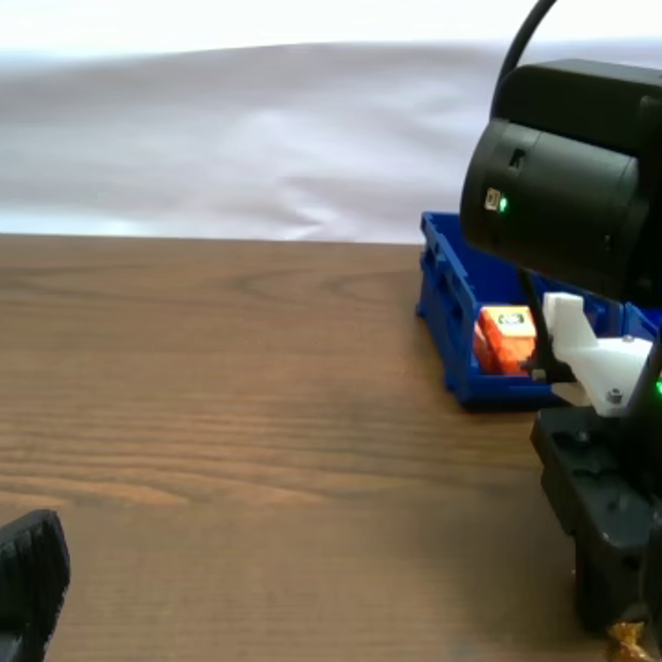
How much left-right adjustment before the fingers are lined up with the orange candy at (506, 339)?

Right: 0.09 meters

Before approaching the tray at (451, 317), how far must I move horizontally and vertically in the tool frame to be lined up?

Right: 0.05 meters, then down: 0.10 meters

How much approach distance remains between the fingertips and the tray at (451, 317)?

0.30 meters

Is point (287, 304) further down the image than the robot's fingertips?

No

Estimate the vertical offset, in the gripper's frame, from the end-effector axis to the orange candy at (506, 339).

Down: 0.11 meters

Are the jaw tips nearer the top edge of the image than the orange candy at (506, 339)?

No

